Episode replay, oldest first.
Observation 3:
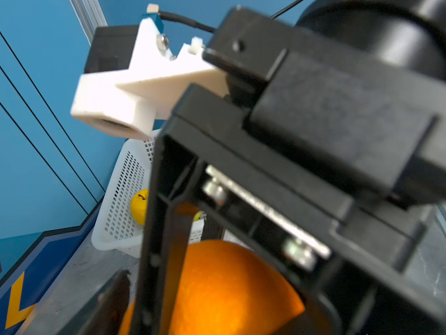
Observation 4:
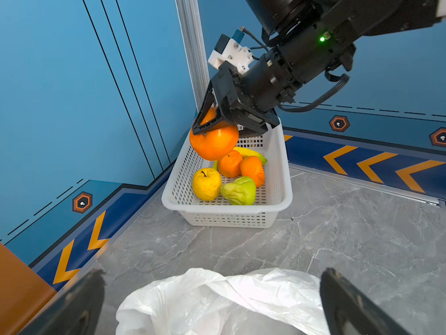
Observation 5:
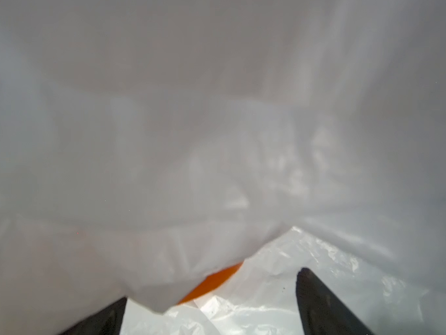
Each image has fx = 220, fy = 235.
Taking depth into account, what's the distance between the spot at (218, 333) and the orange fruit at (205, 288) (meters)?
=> 0.029 m
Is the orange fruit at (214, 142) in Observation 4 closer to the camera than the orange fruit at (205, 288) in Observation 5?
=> No
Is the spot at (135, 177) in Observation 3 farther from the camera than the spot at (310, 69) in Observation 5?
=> Yes
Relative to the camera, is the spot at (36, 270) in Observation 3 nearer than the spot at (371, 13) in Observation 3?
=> No
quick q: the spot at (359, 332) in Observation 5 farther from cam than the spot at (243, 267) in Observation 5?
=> No
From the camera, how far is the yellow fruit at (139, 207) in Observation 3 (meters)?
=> 0.472 m
